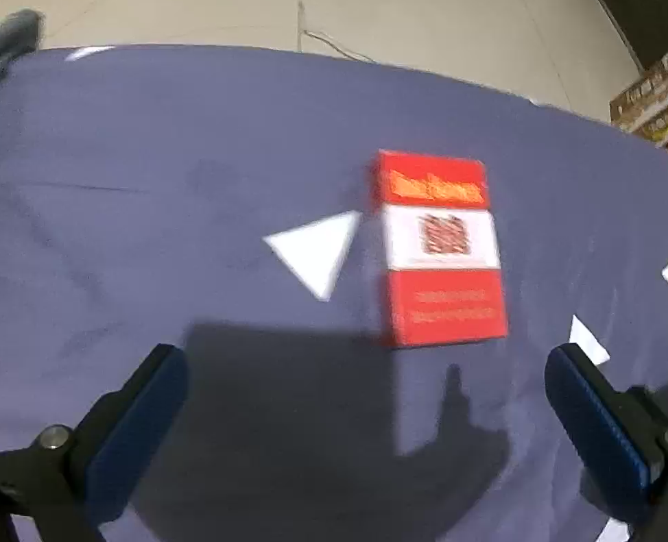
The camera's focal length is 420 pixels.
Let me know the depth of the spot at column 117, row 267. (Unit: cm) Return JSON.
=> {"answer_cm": 17.0}
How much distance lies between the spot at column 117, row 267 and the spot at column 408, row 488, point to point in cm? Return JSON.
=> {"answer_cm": 16.8}
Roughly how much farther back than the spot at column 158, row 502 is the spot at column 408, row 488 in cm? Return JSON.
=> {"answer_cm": 2.8}
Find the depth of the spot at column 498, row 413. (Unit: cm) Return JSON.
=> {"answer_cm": 20.5}
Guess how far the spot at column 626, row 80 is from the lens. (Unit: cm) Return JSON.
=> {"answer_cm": 122.2}
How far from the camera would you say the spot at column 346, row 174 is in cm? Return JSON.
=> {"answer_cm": 21.1}
